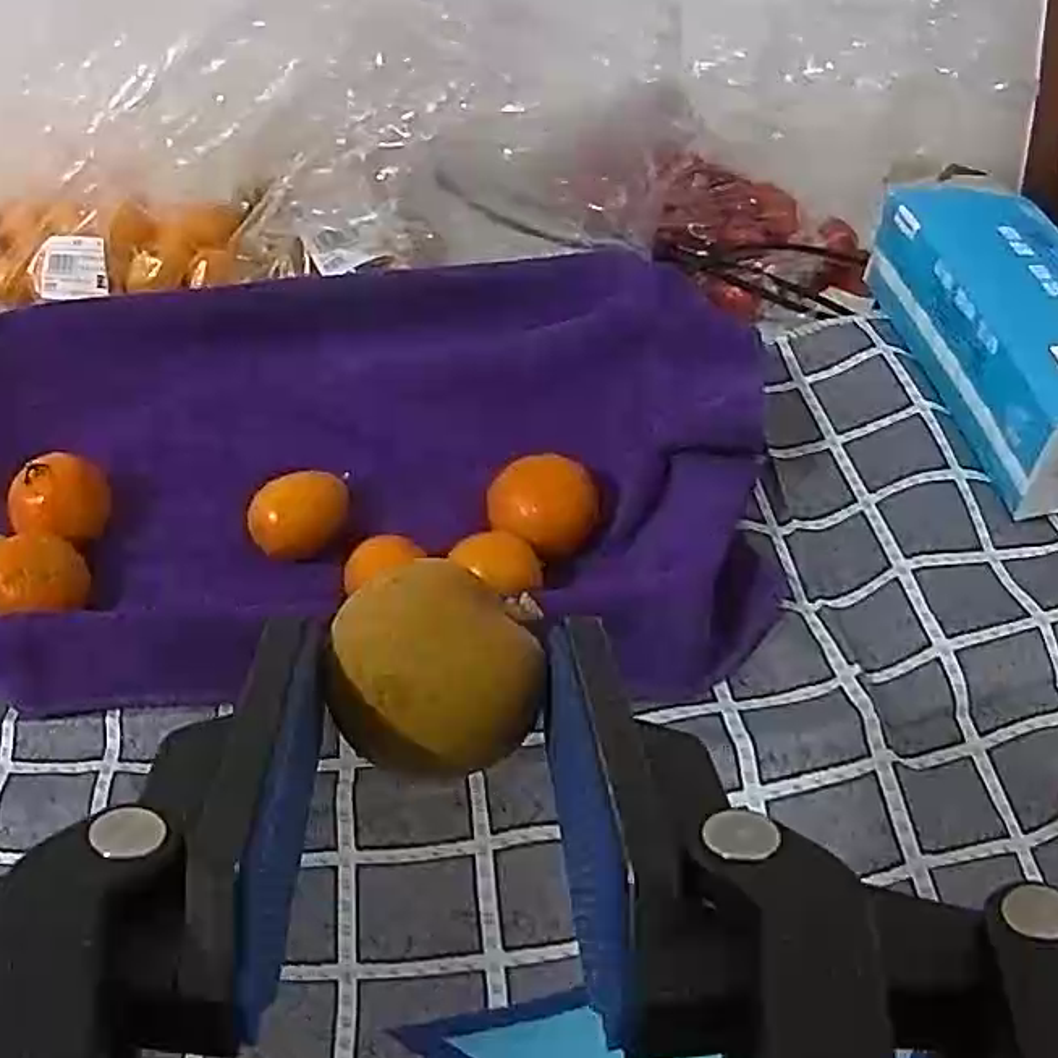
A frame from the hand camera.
Input: how wide is the yellow-green fruit, more than 1.3 centimetres? Return a boolean.
Output: true
